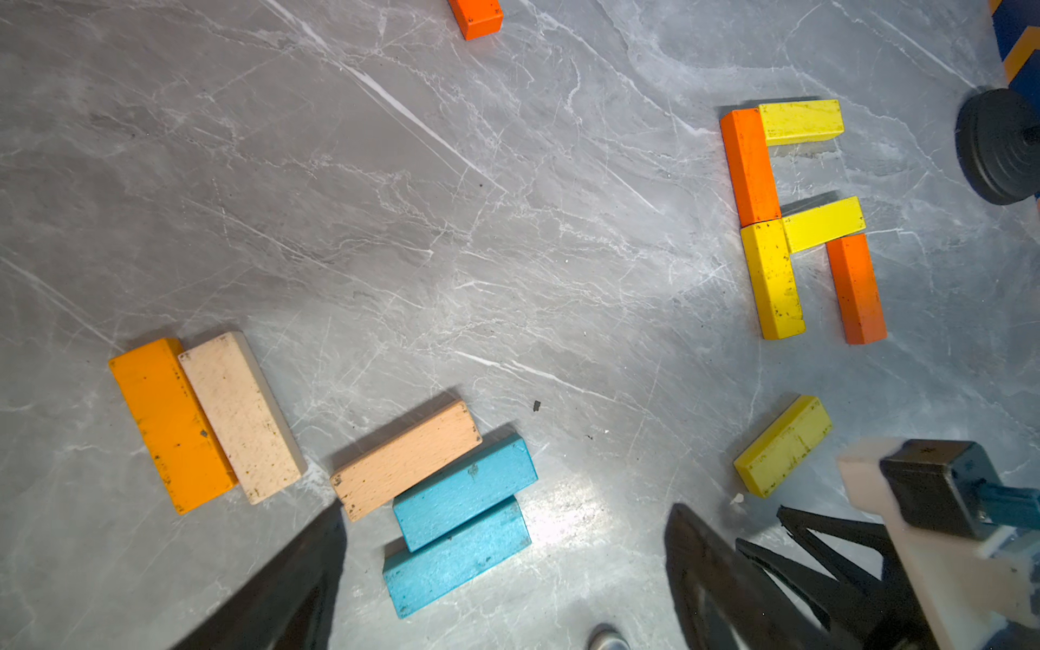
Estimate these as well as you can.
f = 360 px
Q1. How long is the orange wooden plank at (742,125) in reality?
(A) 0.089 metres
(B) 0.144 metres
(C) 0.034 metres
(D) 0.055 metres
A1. (A)

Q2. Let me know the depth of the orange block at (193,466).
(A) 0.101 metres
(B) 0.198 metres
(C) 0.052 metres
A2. (B)

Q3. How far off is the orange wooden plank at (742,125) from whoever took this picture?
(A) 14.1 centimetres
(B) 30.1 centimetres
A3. (B)

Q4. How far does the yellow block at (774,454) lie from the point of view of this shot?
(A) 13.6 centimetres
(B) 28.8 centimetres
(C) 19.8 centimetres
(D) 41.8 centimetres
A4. (B)

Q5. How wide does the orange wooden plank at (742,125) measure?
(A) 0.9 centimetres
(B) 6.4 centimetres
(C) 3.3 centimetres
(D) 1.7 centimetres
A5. (C)

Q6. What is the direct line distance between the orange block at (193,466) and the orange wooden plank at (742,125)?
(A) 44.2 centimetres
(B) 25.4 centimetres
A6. (A)

